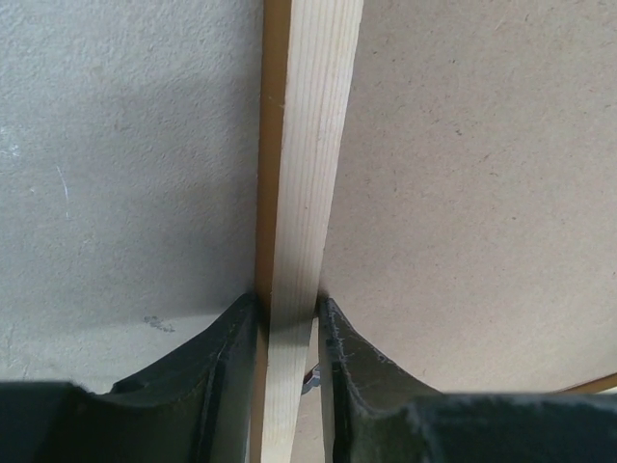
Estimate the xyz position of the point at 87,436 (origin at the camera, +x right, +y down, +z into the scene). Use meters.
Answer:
(-0.021, 0.019, 0.038)

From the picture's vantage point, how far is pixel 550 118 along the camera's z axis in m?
0.138

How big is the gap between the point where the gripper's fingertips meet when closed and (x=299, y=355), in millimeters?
21

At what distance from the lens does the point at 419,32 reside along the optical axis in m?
0.104

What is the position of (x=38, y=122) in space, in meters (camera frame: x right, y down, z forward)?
(-0.060, -0.024, 0.092)

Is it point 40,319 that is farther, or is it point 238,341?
point 40,319

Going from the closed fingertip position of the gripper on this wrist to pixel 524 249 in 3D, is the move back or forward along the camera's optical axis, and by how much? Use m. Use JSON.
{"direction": "forward", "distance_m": 0.034}

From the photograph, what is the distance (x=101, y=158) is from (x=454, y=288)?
14.8 cm

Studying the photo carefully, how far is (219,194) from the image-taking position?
0.118m

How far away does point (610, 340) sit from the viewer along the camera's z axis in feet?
0.963

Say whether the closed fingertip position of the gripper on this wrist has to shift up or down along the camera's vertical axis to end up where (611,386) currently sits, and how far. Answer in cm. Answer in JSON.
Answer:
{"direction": "down", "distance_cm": 10.8}

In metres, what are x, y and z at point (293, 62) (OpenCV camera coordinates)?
(-0.003, -0.038, 0.092)

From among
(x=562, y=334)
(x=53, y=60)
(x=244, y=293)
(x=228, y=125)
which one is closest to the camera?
(x=53, y=60)

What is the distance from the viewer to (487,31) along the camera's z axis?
109 mm

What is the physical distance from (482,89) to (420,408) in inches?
4.42

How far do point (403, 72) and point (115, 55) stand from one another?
0.070 meters

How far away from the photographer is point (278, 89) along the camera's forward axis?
0.098 meters

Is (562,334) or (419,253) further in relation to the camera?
(562,334)

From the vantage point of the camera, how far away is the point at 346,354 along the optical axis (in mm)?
90

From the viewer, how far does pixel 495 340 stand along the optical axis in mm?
228

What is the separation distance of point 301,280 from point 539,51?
0.098 m

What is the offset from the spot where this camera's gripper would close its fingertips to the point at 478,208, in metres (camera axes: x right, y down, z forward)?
(0.071, -0.034, 0.007)

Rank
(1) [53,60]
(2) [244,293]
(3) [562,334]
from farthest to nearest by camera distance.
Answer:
(3) [562,334], (2) [244,293], (1) [53,60]

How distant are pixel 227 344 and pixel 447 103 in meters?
0.091

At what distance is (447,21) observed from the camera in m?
0.104

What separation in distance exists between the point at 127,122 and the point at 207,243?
4.3 cm

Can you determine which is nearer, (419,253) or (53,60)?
(53,60)
